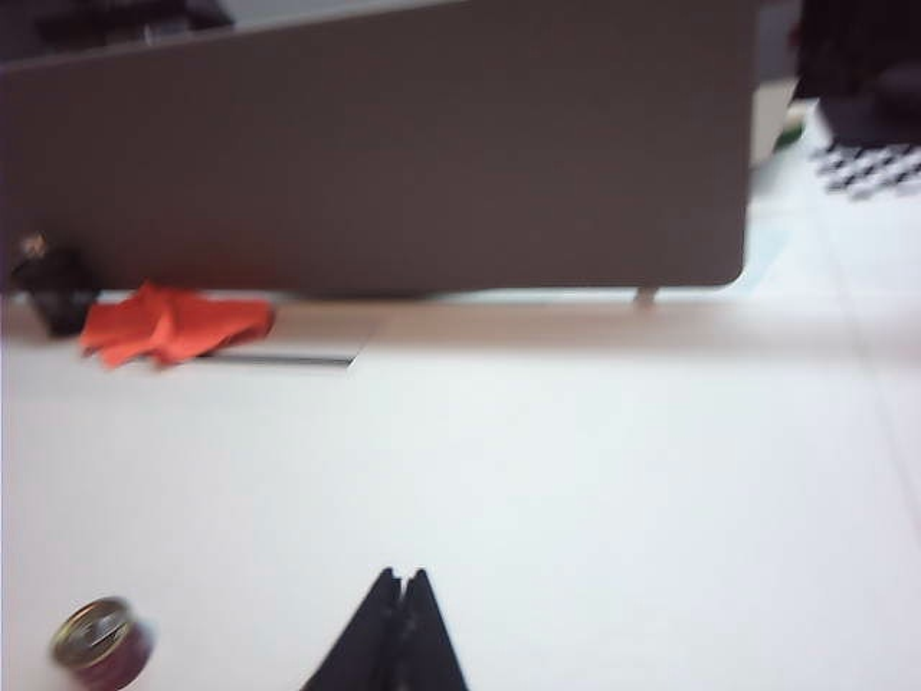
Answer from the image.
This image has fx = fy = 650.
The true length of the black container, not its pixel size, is 13.1 centimetres.
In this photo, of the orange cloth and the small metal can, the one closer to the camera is the small metal can.
